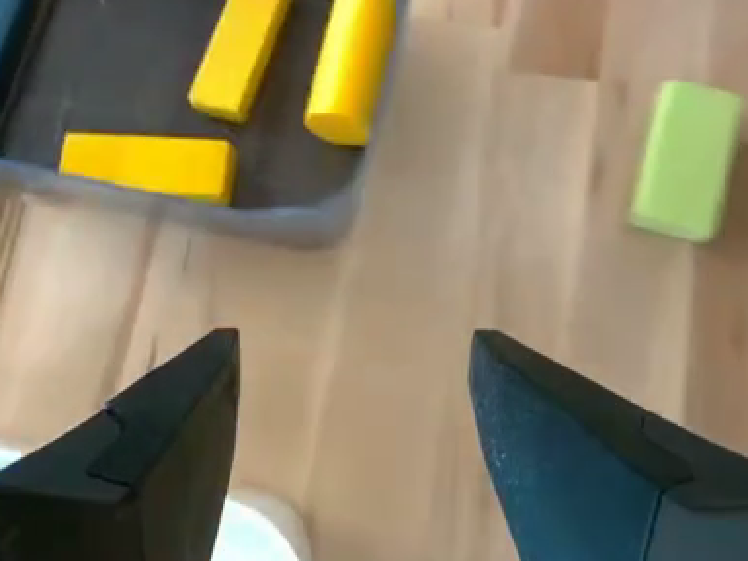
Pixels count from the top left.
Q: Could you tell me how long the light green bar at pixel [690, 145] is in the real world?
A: 2.4 inches.
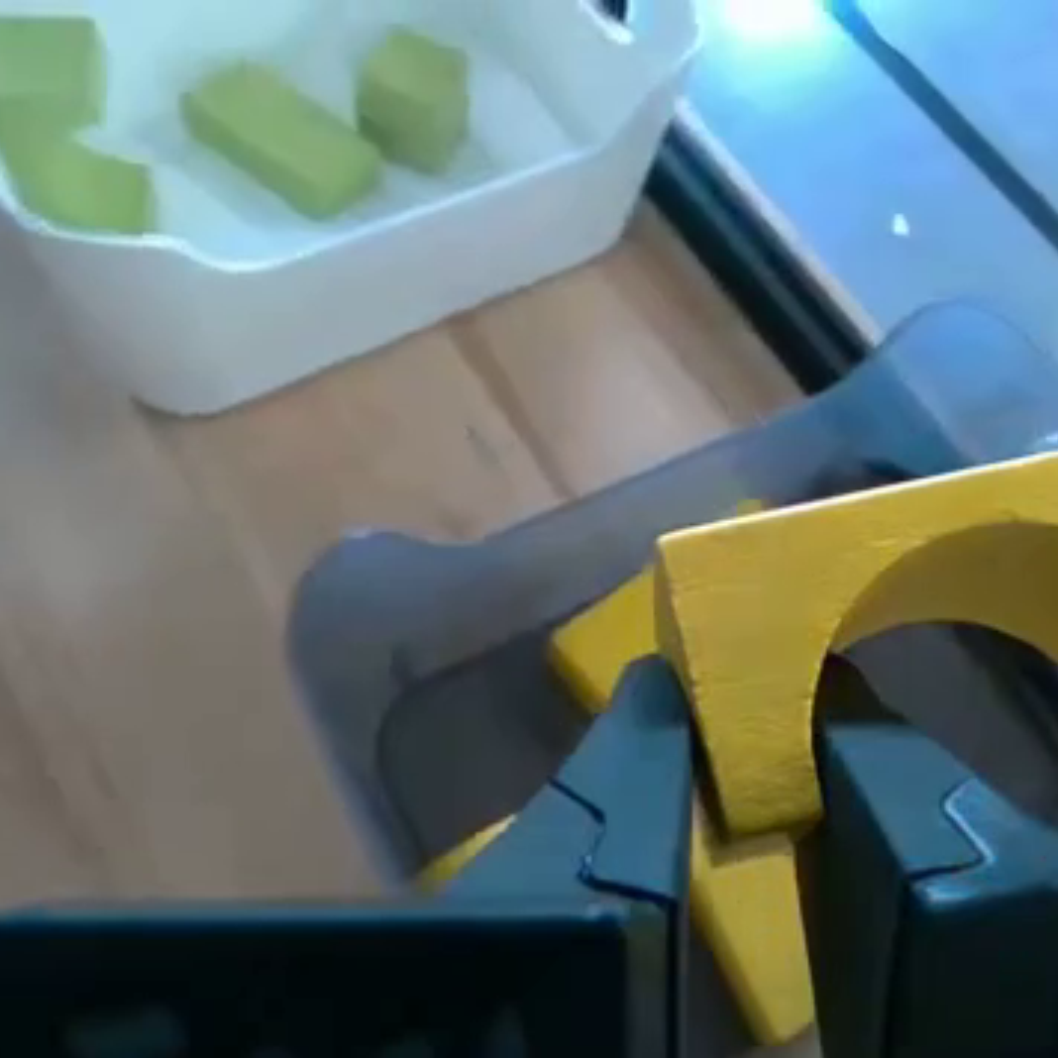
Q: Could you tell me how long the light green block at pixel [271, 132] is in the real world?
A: 2.4 inches.
